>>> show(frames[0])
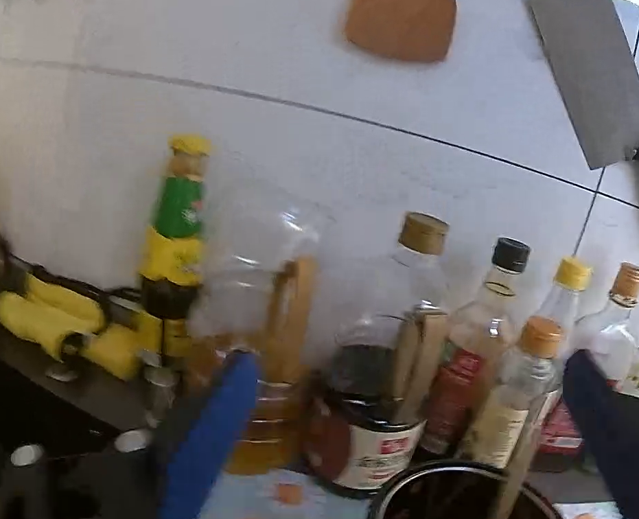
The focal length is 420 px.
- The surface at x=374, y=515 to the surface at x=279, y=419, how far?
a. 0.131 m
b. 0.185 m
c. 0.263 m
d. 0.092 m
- b
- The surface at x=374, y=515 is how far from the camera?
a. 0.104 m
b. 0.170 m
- b
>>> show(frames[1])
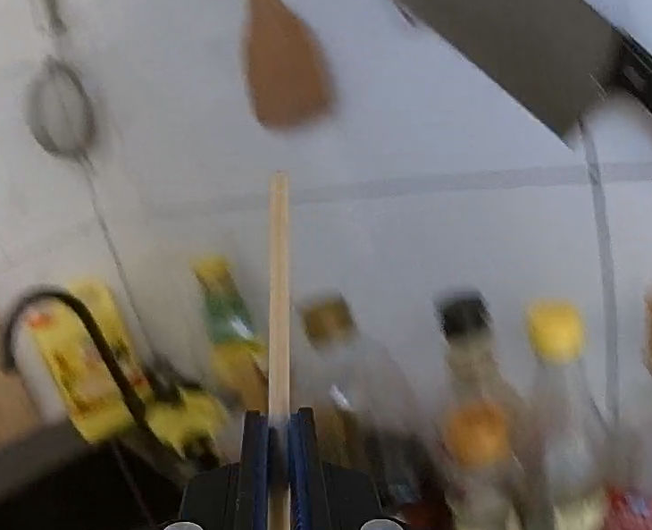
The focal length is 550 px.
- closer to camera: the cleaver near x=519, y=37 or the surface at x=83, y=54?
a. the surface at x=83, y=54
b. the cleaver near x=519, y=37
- b
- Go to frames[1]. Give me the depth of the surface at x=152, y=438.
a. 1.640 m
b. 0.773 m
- b
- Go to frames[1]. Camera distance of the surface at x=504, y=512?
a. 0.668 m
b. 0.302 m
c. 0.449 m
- b
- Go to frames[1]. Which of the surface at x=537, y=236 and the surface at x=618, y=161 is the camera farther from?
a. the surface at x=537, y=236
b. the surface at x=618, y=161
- a
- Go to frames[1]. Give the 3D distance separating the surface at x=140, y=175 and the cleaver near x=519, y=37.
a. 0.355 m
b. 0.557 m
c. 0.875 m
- b
